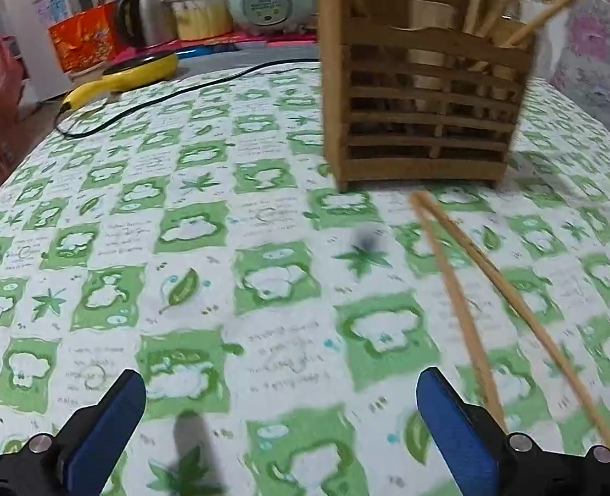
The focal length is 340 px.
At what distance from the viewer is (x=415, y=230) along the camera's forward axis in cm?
20.2

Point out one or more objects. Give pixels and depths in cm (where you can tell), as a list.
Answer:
- wooden slatted utensil holder (426, 95): 18.8 cm
- yellow pan (128, 74): 47.4 cm
- black cable (196, 87)

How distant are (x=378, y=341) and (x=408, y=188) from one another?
5.10 inches

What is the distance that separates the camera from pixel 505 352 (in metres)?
0.140

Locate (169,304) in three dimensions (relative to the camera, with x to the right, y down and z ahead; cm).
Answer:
(-6.8, 2.8, 15.9)

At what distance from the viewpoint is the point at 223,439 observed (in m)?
0.112

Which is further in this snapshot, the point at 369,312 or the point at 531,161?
the point at 531,161

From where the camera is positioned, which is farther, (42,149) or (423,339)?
(42,149)

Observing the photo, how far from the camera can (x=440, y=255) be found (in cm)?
18.6

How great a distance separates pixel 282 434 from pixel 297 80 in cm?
42.6

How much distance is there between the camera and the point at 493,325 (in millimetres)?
151

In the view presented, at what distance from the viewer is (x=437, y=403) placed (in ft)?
0.308

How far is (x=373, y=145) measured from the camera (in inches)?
8.44

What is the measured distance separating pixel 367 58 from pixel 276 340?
16.0cm

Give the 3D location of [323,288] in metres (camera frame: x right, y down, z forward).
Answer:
(0.009, 0.020, 0.168)

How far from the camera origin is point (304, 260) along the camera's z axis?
0.182 m

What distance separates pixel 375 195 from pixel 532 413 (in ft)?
0.548

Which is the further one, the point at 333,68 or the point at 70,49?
the point at 70,49
